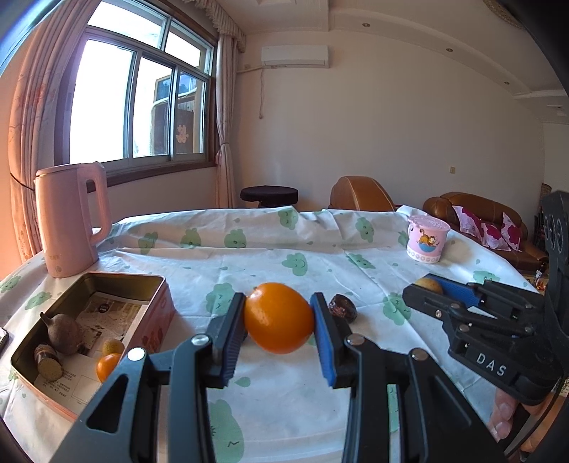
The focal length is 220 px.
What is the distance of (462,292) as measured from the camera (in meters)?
0.13

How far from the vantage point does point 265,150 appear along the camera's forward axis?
7.964 ft

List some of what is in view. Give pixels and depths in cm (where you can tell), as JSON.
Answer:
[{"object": "open pink tin", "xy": [156, 285]}, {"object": "pink kettle", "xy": [69, 219]}, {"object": "stool", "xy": [269, 196], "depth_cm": 206.7}, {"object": "pink lidded cup", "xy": [426, 238], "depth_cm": 37.2}, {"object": "brown fruit", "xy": [65, 333]}, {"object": "table", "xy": [248, 249], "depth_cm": 41.1}]

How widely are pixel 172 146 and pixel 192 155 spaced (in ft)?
1.12

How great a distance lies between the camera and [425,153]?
6.673ft

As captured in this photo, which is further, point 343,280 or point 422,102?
point 422,102

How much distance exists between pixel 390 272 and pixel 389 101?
2.57 m

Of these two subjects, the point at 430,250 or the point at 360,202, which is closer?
the point at 430,250

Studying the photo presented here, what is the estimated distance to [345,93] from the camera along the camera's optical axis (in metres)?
2.00

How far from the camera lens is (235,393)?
0.15m

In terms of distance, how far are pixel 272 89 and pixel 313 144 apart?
0.86 metres

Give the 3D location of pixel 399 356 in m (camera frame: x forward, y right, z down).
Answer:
(0.067, 0.047, 0.044)

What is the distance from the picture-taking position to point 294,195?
212.9 cm

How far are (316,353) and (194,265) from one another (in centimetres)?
24.7

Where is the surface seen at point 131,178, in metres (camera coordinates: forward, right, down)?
(1.143, -0.960, -0.428)

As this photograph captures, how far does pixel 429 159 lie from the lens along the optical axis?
6.712ft

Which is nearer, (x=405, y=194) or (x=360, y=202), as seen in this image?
(x=360, y=202)

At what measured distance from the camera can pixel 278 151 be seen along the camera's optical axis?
7.909 ft
